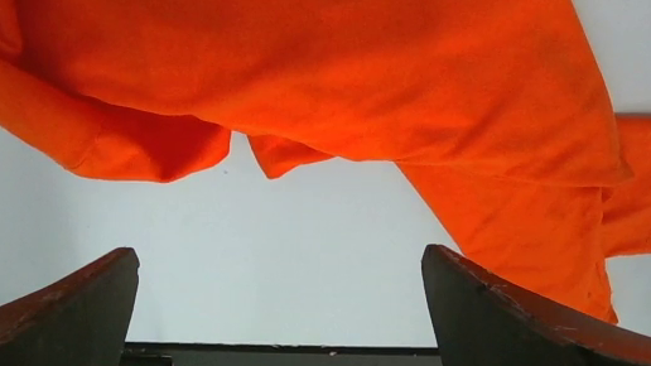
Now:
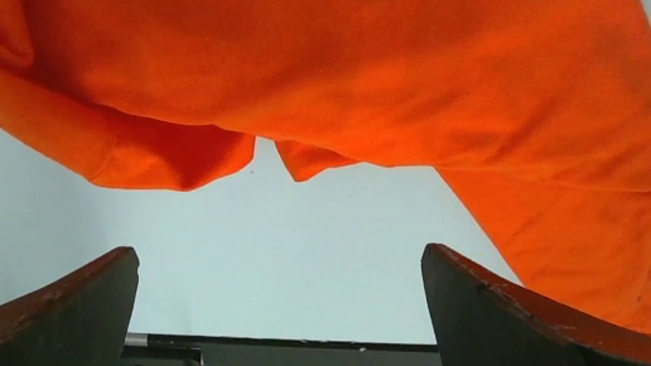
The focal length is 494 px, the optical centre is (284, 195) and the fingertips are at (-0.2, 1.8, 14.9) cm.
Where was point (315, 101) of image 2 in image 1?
[288, 94]
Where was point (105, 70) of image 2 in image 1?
[92, 60]
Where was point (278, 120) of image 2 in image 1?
[254, 112]
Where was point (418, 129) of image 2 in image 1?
[383, 123]
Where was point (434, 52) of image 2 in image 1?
[397, 51]
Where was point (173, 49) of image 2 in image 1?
[157, 41]
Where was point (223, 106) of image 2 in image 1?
[203, 97]
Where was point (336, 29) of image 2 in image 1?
[307, 27]
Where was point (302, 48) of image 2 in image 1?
[276, 44]
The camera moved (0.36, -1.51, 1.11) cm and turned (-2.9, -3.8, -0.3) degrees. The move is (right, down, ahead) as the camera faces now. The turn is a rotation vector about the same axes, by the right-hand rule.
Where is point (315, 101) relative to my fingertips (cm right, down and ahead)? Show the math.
Match in image 1: (288, 94)
Lens distortion: small
Corrected for the turn = (288, 94) rotated by (2.9, 3.8, 0.3) degrees = (322, 67)
Disparity in y = 67 - 101 = -34 px
Pixels from centre = 67 - 195 = -128 px
Depth = (focal length * move down - pixels from centre * move ahead) / disparity = (494 * (-1.51) - (-128) * 1.11) / (-34) = (-745.94 - (-142.08)) / (-34) = -603.86 / (-34) = 17.8 cm
Right of the camera = (x - centre x) * depth / focal length = (315 - 284) * 17.8 / 494 = 1.1 cm
Down from the camera = (y - centre y) * depth / focal length = (101 - 195) * 17.8 / 494 = -3.4 cm
Offset = (right, down, depth) - fingertips = (1.1, -3.4, 17.8) - (-0.2, 1.8, 14.9) = (1.3, -5.2, 2.9) cm
Would closing now pinch that exact spot? no
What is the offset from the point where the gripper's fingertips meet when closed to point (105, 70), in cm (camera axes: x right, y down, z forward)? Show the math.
Match in image 1: (92, 60)
Lens distortion: small
Corrected for the turn = (92, 60) rotated by (2.9, 3.8, 0.3) degrees = (127, 35)
Disparity in y = 35 - 70 = -35 px
Pixels from centre = 35 - 195 = -160 px
Depth = (focal length * move down - pixels from centre * move ahead) / disparity = (494 * (-1.51) - (-160) * 1.11) / (-35) = (-745.94 - (-177.6)) / (-35) = -568.34 / (-35) = 16.2 cm
Right of the camera = (x - centre x) * depth / focal length = (105 - 284) * 16.2 / 494 = -5.9 cm
Down from the camera = (y - centre y) * depth / focal length = (70 - 195) * 16.2 / 494 = -4.1 cm
Offset = (right, down, depth) - fingertips = (-5.9, -4.1, 16.2) - (-0.2, 1.8, 14.9) = (-5.7, -5.9, 1.3) cm
Would closing now pinch that exact spot? no
